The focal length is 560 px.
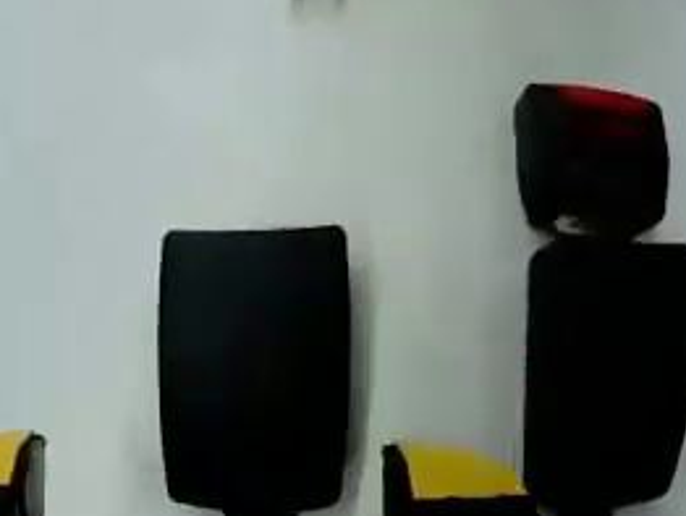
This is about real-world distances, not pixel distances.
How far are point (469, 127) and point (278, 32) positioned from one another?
0.085 metres

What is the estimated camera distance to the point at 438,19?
0.703ft

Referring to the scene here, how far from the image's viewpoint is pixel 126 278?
17.7 centimetres

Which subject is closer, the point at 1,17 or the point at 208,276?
the point at 208,276

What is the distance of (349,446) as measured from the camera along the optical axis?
16.5 cm

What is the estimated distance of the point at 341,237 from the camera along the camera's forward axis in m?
0.155

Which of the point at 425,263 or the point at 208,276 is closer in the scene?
the point at 208,276

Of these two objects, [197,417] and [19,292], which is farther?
[19,292]

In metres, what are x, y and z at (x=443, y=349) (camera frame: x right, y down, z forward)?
(0.033, 0.029, 0.175)

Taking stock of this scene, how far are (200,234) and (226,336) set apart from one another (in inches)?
1.17

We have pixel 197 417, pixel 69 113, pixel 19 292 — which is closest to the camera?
pixel 197 417

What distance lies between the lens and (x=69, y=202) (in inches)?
7.26

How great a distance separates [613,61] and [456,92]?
0.079m

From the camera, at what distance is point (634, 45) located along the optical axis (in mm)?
216

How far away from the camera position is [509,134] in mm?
199

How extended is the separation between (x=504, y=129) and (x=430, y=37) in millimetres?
49

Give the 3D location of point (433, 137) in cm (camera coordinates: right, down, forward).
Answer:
(3.4, -4.2, 19.7)

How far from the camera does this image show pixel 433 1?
8.55 inches

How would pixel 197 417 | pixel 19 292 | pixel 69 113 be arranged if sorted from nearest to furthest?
pixel 197 417, pixel 19 292, pixel 69 113

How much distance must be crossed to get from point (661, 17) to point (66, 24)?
283 mm

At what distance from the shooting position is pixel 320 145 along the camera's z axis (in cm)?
19.5

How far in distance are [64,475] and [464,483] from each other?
12.9 cm

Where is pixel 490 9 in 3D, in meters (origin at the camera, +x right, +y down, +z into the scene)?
(0.068, -0.102, 0.217)
